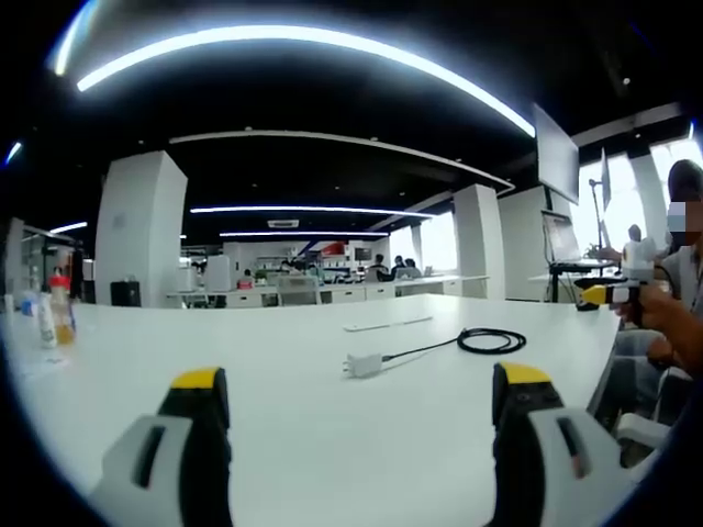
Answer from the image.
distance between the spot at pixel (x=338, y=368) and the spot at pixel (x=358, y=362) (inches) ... 2
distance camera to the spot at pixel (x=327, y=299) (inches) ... 108
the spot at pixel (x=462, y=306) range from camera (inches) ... 34
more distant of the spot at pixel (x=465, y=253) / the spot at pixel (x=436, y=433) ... spot at pixel (x=465, y=253)
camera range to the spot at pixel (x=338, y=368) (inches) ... 15
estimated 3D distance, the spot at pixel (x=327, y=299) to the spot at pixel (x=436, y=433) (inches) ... 103
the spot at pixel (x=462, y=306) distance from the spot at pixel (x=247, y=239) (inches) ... 224
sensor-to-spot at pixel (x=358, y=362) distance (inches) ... 13
